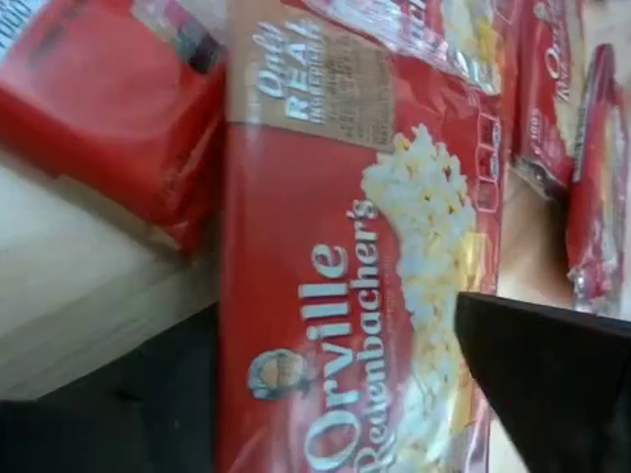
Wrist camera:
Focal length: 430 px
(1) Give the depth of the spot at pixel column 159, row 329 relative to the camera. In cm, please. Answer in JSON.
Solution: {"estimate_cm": 7.9}
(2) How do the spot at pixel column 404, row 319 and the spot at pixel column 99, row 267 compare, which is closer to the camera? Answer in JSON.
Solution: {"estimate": "spot at pixel column 99, row 267"}
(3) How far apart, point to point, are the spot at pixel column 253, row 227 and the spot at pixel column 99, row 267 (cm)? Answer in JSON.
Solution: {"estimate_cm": 2.8}
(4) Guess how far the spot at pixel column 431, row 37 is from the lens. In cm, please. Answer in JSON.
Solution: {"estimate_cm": 12.1}
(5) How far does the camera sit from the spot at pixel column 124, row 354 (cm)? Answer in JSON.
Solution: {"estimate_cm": 7.5}
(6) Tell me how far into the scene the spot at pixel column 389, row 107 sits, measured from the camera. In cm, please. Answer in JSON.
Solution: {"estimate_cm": 10.4}
